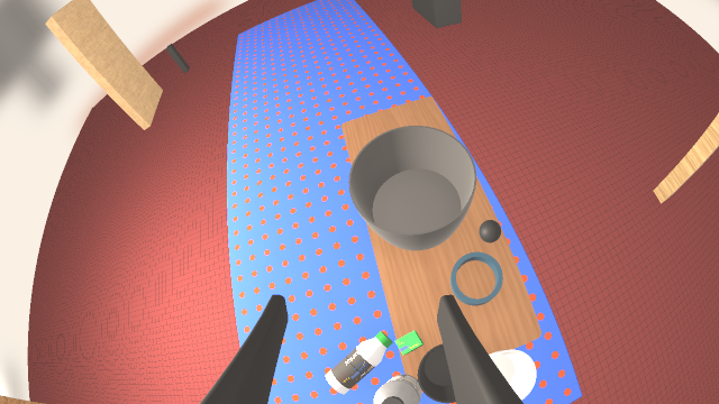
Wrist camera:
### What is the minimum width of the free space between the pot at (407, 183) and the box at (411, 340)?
5.5 in.

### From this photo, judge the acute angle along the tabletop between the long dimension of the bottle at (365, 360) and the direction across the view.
44 deg.

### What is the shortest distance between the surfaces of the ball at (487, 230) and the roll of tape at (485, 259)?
0.9 in.

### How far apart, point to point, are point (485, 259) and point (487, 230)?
2.1 in.

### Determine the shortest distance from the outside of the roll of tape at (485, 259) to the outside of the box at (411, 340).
3.7 in.

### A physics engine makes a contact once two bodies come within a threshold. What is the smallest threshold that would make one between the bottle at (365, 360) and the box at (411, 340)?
0.4 in.

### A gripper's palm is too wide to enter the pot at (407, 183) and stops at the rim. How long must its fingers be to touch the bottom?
4.7 in.

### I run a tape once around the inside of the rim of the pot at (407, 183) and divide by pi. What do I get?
8.3 in.

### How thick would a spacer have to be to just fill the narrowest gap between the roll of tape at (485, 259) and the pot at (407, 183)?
1.7 in.

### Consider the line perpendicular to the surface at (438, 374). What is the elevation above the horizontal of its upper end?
90 deg.

